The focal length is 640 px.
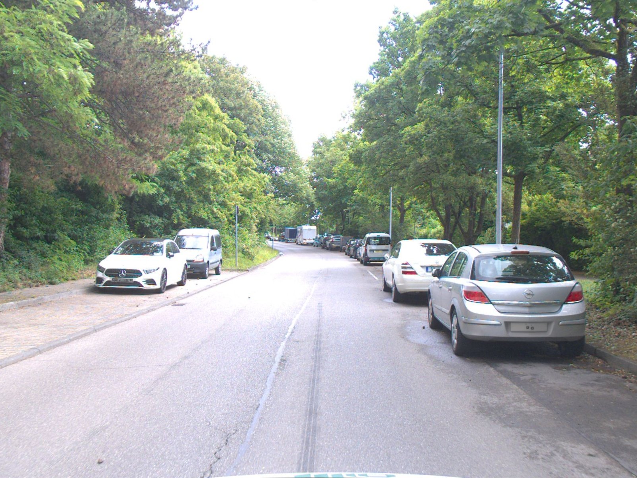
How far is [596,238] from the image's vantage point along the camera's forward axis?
11811 millimetres

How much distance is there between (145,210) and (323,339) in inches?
860

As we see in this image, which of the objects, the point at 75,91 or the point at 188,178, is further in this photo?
the point at 188,178

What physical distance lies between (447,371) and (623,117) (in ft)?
25.0

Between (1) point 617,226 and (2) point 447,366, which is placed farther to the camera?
(1) point 617,226

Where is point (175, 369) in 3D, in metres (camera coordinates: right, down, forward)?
(-1.67, 1.46, 7.50)

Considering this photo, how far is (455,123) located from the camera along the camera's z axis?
65.2ft

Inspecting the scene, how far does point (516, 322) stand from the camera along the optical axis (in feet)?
26.8

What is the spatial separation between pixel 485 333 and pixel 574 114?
493 inches

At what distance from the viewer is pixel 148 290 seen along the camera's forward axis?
17791 mm

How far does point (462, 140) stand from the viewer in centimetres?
2073

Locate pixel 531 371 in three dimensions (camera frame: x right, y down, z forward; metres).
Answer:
(2.47, 1.47, 7.51)

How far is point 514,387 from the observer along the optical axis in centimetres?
674

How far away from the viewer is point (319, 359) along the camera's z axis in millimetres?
8264

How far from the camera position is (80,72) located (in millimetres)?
12476

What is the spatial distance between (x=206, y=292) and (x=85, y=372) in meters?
11.1

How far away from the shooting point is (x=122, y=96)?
17.8 m

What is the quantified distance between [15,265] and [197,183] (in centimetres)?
1386

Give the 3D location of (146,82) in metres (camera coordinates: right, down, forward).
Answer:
(-4.12, -3.57, 15.33)

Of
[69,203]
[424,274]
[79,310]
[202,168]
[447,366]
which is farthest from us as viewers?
[202,168]

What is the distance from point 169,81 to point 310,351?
9164 mm

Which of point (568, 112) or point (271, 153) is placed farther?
point (271, 153)

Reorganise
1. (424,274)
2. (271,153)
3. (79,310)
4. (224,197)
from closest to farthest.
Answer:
(79,310) < (424,274) < (224,197) < (271,153)
